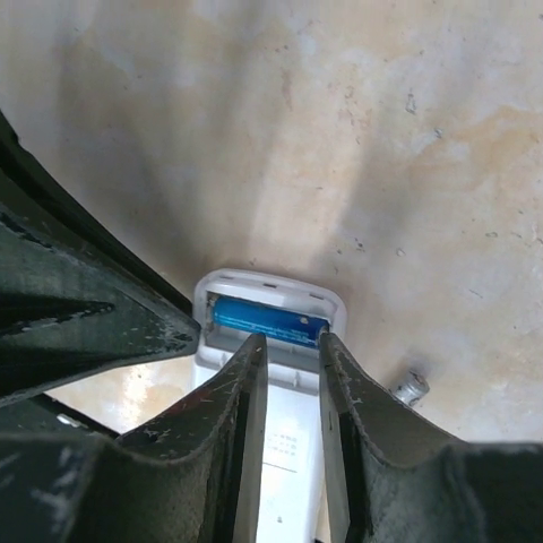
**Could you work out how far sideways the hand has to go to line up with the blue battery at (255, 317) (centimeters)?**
Looks like 1.4 centimeters to the left.

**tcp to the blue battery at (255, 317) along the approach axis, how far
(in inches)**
Around 0.7 inches forward.

